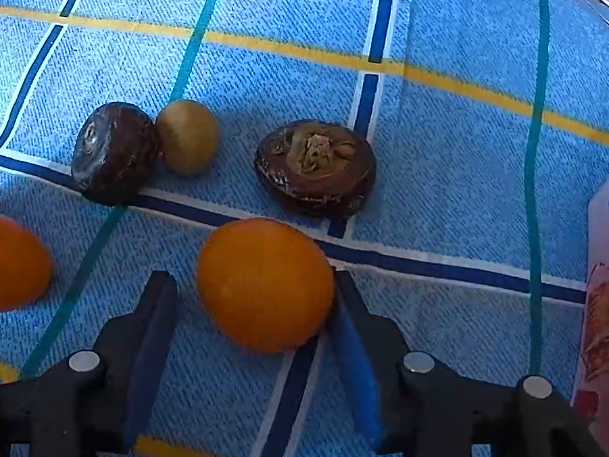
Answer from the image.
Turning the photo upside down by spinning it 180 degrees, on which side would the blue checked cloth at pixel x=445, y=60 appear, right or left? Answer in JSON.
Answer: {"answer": "left"}
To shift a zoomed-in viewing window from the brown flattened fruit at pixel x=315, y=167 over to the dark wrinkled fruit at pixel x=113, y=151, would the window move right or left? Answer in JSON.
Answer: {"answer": "left"}
